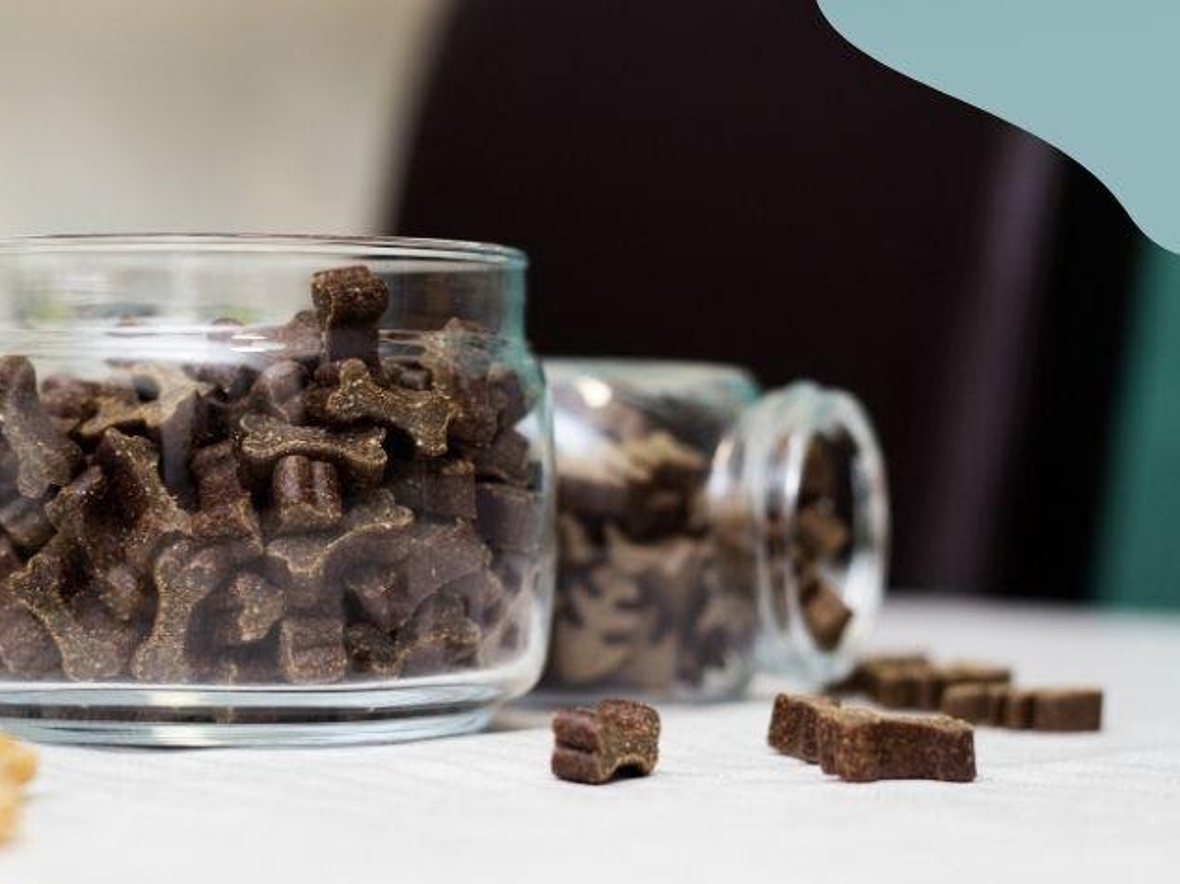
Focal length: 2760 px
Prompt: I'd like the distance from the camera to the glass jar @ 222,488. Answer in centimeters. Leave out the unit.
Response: 41.3

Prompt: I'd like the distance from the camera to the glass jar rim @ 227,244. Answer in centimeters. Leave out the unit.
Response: 43.6

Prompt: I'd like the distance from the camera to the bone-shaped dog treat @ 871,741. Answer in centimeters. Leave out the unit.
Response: 41.2

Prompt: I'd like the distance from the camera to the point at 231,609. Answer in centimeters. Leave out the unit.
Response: 41.4

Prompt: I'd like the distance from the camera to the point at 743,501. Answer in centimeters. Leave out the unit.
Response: 51.4

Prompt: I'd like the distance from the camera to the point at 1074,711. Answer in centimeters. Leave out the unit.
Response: 47.7

